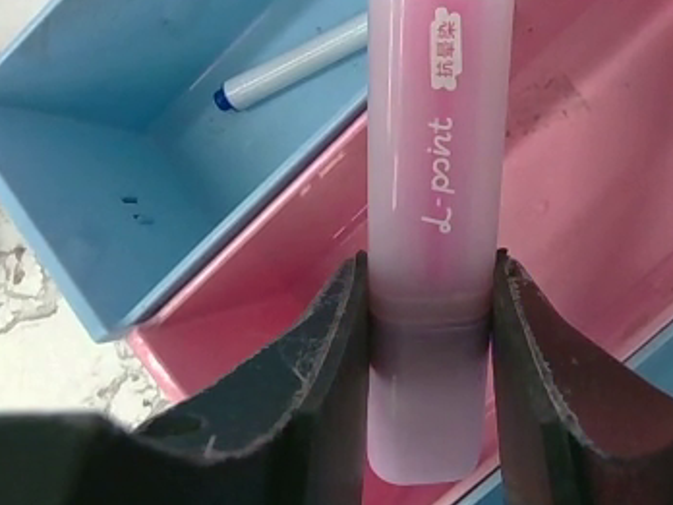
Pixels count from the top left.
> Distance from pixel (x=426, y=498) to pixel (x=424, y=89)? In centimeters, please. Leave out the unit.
9.4
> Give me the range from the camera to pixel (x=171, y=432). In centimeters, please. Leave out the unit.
7.6
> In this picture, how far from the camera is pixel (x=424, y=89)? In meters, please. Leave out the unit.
0.119
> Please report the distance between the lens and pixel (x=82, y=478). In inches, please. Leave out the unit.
1.4
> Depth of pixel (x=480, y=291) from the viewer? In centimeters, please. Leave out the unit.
13.3
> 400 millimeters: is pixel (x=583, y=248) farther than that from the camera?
no
